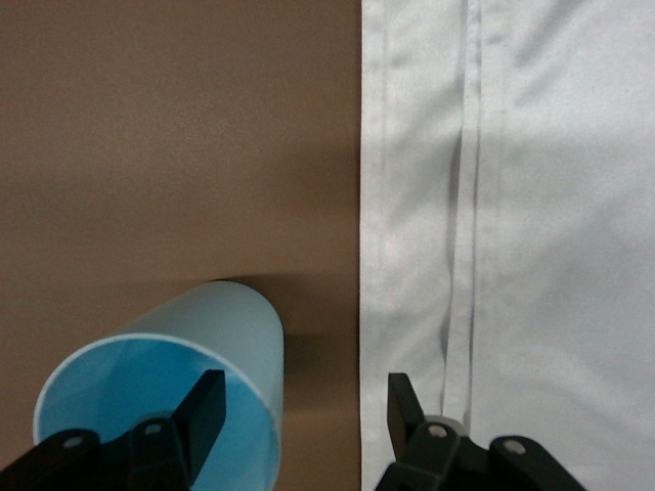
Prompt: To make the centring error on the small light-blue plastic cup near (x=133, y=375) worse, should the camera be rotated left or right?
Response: right

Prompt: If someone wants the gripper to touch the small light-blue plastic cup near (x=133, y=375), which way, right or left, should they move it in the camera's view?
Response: left

